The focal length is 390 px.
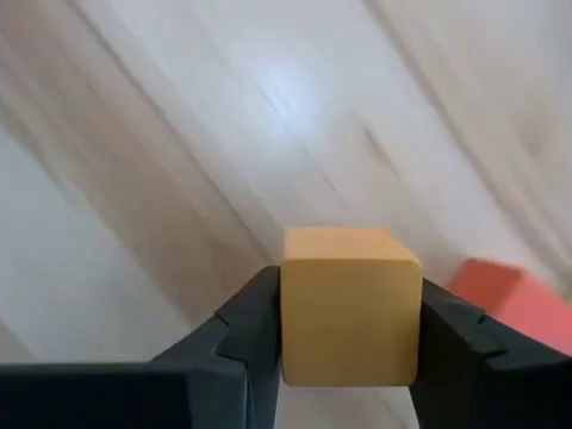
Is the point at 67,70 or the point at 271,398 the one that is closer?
the point at 271,398

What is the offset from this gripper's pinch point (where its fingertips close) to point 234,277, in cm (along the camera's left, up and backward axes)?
(3.2, -0.1, -2.1)

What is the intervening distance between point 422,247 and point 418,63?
0.06 m

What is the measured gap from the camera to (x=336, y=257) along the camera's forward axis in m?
0.07

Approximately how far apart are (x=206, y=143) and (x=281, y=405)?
0.09 meters

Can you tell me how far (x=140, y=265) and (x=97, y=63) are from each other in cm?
6.6

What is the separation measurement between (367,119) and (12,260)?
125mm

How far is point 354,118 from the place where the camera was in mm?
130

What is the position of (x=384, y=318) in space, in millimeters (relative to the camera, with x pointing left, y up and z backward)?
(-20, -21, -76)

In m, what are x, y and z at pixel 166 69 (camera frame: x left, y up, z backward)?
(0.039, 0.047, -0.126)

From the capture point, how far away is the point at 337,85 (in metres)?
0.13

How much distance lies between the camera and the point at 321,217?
13.1cm

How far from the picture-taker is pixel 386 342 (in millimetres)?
76

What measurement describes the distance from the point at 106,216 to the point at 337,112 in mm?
83

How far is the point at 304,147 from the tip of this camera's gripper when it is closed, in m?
0.05

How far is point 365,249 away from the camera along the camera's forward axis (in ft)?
0.27

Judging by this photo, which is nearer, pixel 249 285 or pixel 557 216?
pixel 249 285

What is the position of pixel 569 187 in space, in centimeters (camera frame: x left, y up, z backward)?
(-10.3, 1.0, -13.5)

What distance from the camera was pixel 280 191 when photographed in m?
0.13

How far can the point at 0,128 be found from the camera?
0.406 ft

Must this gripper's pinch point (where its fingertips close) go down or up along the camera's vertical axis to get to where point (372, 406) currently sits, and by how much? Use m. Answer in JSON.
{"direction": "down", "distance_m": 0.049}

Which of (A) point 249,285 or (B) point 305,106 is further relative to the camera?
(B) point 305,106

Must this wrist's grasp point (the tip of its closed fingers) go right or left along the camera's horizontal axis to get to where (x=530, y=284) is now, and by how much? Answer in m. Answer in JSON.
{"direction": "right", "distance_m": 0.054}

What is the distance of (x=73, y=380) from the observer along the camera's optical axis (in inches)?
1.35
